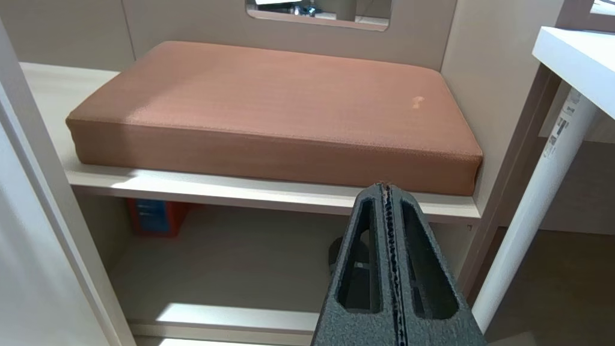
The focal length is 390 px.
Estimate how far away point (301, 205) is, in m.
0.626
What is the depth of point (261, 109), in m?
0.661
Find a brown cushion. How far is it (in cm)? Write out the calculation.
Pixel: (226, 110)
Endpoints: (87, 98), (470, 130)
Size in pixels = √((470 - 87)² + (130 - 98)²) = 384 px
Physical size ≈ 64.9 cm
Depth = focal length × physical size / size in pixels = 390 × 64.9 / 384 = 65.9 cm
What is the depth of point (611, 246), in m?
1.222
